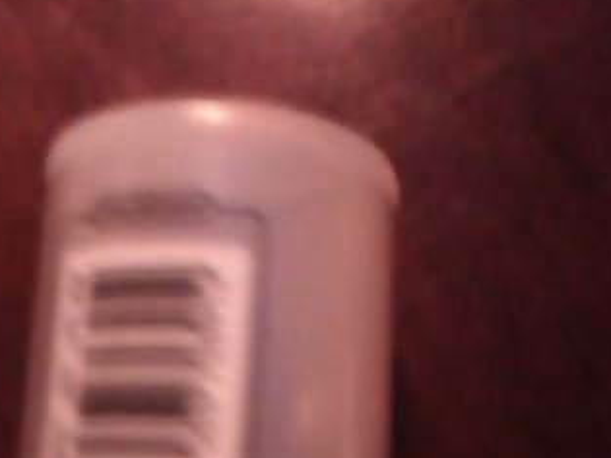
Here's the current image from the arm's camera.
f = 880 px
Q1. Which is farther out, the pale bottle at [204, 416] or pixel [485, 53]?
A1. pixel [485, 53]

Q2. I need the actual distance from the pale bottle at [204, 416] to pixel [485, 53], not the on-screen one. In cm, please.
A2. 7.6 cm

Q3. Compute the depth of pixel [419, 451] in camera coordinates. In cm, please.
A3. 11.3 cm

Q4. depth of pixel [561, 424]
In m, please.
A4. 0.113 m

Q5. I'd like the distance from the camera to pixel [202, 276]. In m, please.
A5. 0.079 m

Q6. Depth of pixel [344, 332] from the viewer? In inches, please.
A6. 3.3 in

